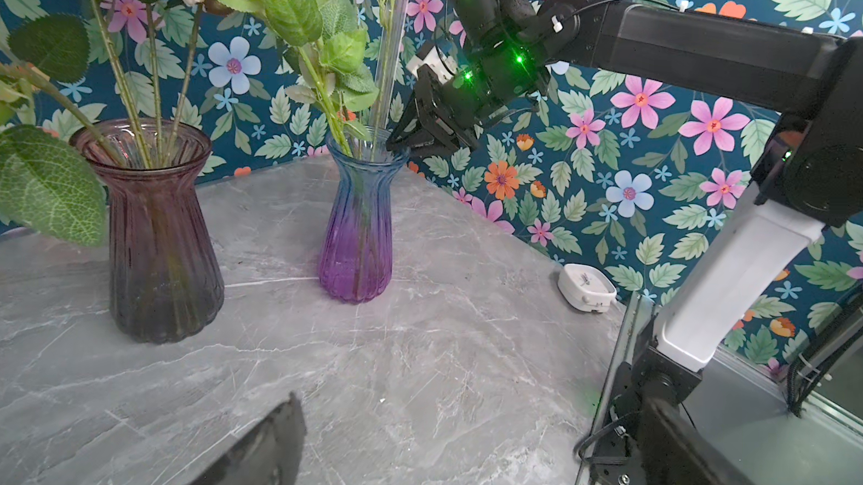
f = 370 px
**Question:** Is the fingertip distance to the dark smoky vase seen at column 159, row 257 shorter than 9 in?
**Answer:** No

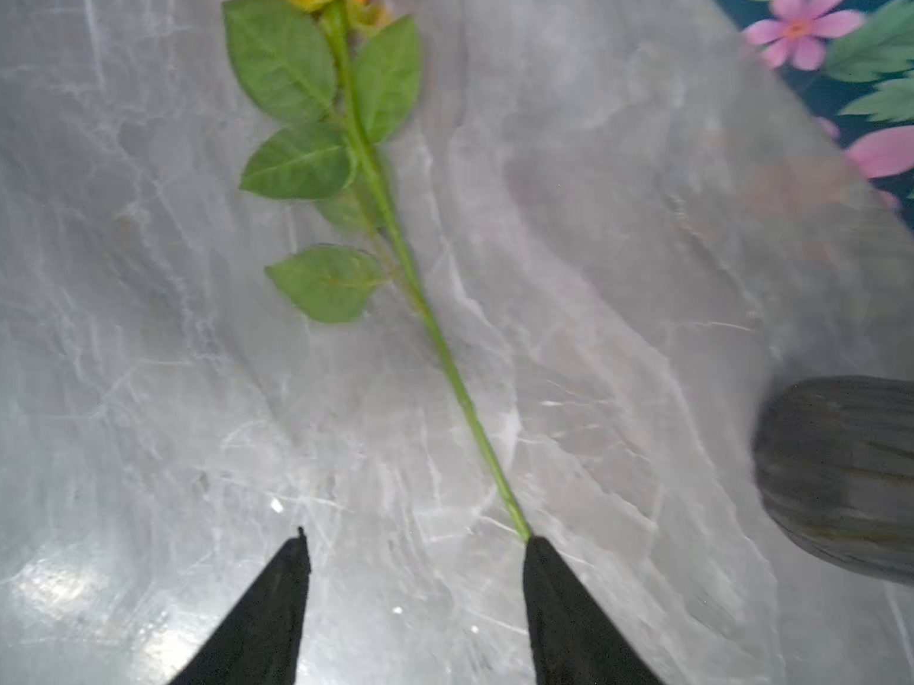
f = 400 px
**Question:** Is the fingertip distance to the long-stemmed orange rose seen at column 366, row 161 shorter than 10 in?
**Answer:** Yes

